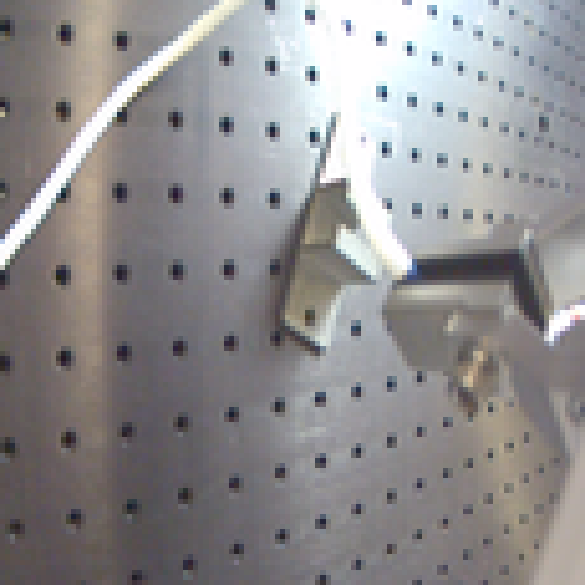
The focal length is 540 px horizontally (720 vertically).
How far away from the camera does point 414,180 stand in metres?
0.297

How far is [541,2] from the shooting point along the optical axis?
39.2cm

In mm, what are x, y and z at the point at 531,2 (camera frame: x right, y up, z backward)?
(194, 178, -381)

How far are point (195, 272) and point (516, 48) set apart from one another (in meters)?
0.287

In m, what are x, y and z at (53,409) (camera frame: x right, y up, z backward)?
(-0.091, -0.033, -0.188)

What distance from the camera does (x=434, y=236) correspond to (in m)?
0.307

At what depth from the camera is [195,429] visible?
0.726 feet

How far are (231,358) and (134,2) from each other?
0.122m

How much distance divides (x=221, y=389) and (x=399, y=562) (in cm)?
14.1

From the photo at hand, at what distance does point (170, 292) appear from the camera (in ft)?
0.706

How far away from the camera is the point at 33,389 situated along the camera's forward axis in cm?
18.3

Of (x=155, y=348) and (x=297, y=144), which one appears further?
(x=297, y=144)

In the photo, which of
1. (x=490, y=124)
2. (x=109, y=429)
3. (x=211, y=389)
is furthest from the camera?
(x=490, y=124)

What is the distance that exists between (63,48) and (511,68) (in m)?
0.306

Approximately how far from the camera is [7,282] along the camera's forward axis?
0.182 m

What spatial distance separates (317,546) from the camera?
258mm

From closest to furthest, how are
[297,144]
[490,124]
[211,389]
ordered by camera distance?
[211,389] < [297,144] < [490,124]

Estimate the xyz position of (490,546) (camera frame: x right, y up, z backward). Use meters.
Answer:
(0.140, -0.135, -0.344)

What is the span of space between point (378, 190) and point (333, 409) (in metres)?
0.090

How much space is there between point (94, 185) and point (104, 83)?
32 mm

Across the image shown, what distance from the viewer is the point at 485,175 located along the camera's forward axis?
0.337m

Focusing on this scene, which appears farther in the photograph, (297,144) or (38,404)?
(297,144)

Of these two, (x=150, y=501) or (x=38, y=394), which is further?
(x=150, y=501)
